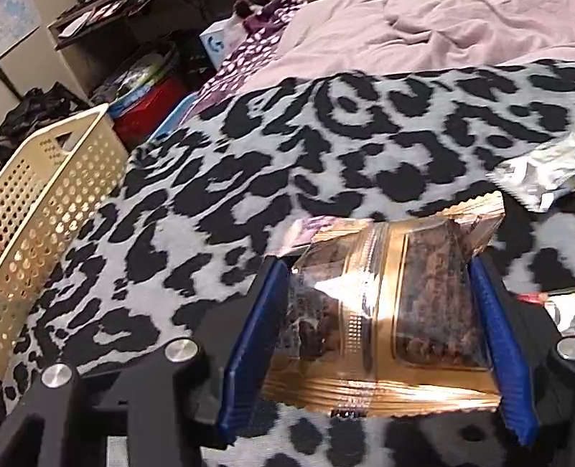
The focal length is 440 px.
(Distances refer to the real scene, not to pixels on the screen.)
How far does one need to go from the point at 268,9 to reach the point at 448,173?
4.219 feet

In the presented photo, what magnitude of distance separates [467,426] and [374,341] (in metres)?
0.084

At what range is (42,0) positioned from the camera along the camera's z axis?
192.7 centimetres

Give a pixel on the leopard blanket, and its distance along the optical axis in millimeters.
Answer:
(308, 152), 294 millimeters

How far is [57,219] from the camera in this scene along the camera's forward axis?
0.352 m

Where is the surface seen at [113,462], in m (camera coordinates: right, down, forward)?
(-0.096, 0.123, 0.200)

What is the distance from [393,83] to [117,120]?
5.548 ft

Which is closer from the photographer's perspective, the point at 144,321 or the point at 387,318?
the point at 387,318

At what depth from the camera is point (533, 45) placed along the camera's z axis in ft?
1.693

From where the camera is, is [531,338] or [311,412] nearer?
[531,338]

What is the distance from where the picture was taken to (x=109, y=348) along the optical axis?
10.08 inches

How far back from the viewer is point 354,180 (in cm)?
26.5

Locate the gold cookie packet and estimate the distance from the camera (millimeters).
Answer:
(380, 317), 99 millimeters

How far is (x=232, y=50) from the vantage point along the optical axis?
1377 millimetres

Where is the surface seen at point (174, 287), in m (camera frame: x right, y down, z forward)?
(-0.070, 0.035, 0.268)

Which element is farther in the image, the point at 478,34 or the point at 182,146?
the point at 478,34

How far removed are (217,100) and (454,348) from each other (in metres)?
1.079

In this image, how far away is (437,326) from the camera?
95mm

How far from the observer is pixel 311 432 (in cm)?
17.4
